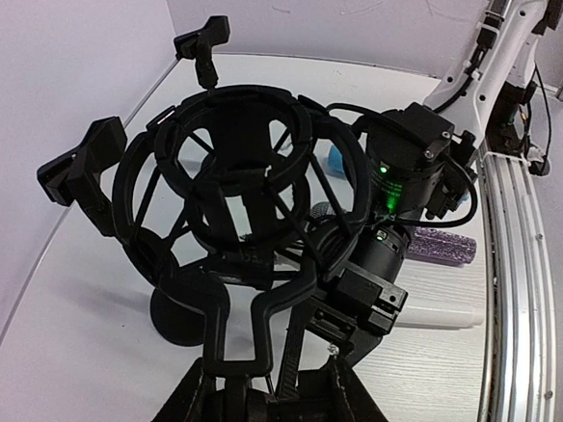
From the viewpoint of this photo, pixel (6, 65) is 347 millimetres away.
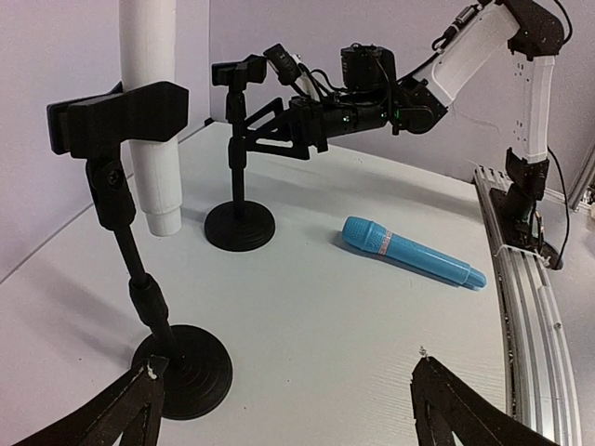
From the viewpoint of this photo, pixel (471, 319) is 370 millimetres away.
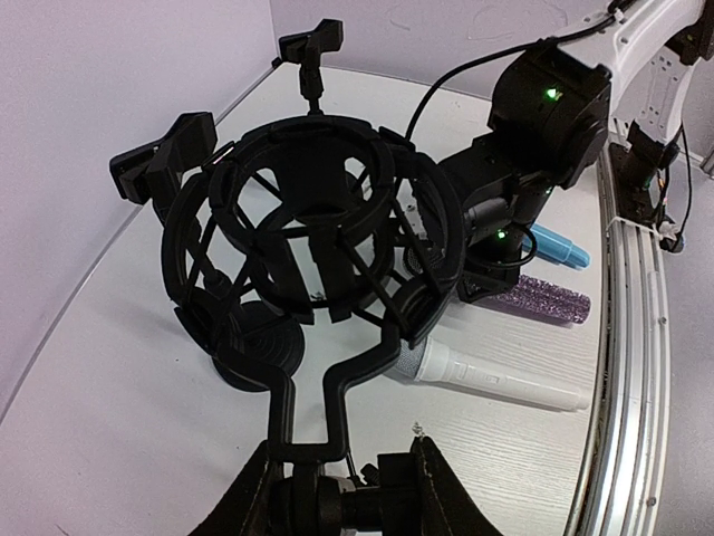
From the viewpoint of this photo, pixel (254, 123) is 667 millimetres away.
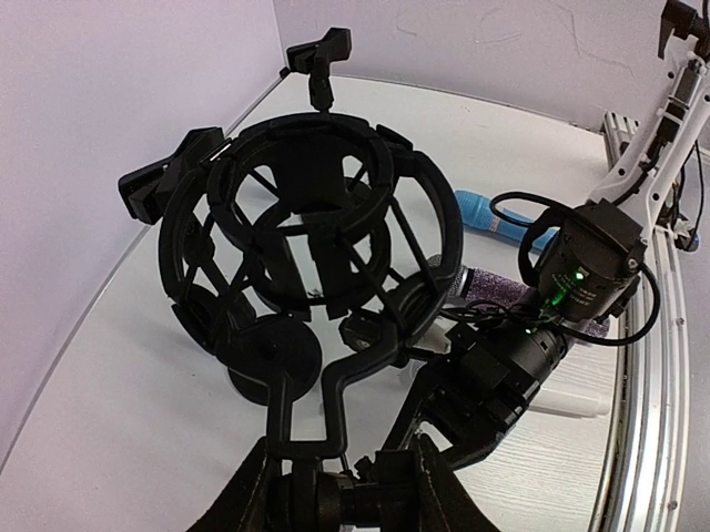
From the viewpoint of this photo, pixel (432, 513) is 63 millimetres away.
